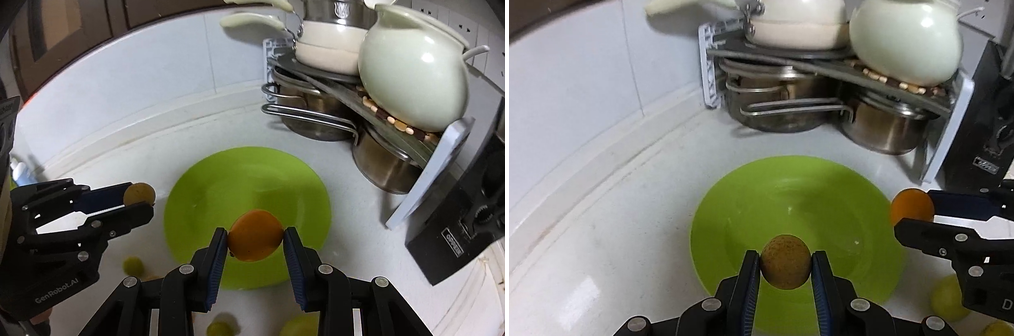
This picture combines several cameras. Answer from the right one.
depth of the rack at pixel (x=829, y=60): 0.31 m
